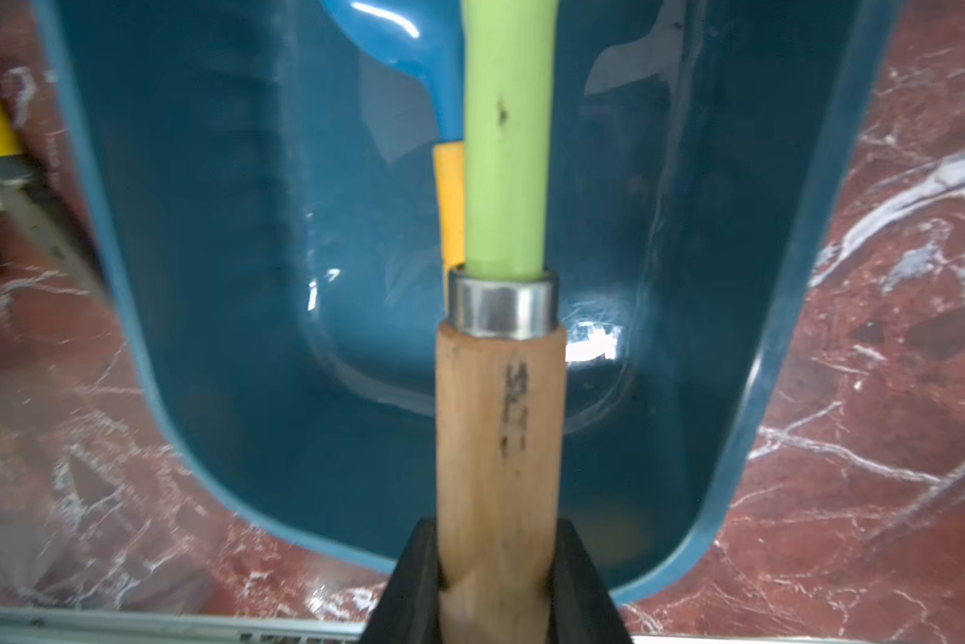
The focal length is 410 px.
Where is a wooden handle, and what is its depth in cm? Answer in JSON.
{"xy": [499, 380], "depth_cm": 6.2}
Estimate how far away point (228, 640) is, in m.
0.32
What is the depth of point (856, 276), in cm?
13.1
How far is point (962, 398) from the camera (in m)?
0.14
